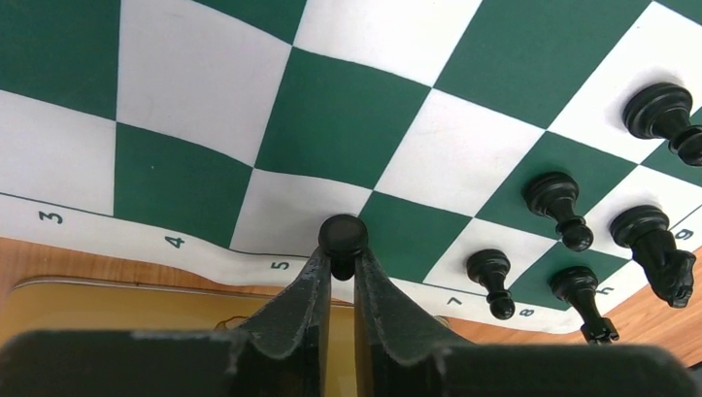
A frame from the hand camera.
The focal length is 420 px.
Depth comparison between the point at x=142, y=211 and the point at x=299, y=310: which is farther? Use a full sentence. Answer: Between the point at x=142, y=211 and the point at x=299, y=310, the greater distance from the camera belongs to the point at x=142, y=211.
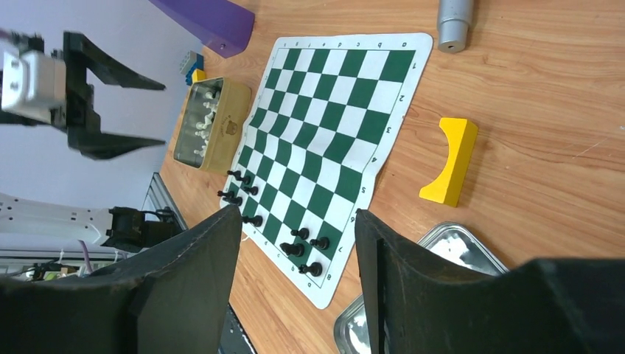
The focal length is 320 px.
Depth comparison between the point at x=236, y=166 and the point at x=389, y=209: which is farther? Use a full sentence. Answer: Between the point at x=236, y=166 and the point at x=389, y=209, the greater distance from the camera belongs to the point at x=236, y=166.
